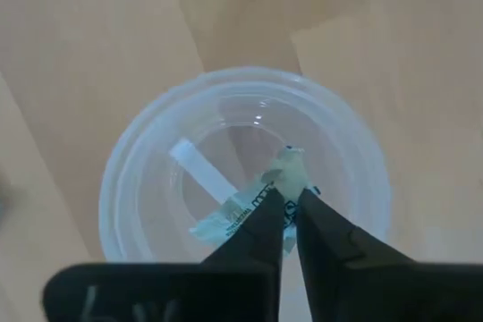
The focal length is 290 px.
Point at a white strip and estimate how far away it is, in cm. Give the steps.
Pixel: (185, 153)
Edges: (194, 179), (210, 163)
Apparent span = √((210 - 194)² + (179 - 163)²) = 23 px
True span ≈ 1.2 cm
Depth = focal length × true span / apparent span = 290 × 1.2 / 23 = 15.1 cm
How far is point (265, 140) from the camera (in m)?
0.156
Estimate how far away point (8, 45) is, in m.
0.137
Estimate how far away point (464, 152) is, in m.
0.172
